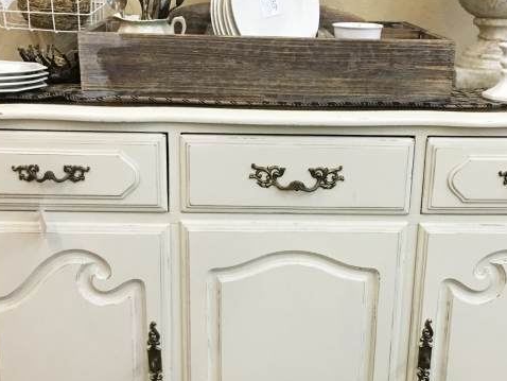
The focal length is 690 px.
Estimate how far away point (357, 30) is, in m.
1.37
